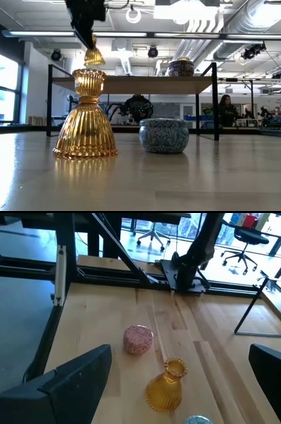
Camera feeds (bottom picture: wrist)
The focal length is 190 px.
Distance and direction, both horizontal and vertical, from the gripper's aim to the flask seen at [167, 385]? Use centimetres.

0.9 left, 16.5 down

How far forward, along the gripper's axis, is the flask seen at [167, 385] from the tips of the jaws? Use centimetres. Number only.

16.8

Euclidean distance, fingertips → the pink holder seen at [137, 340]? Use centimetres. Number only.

29.8

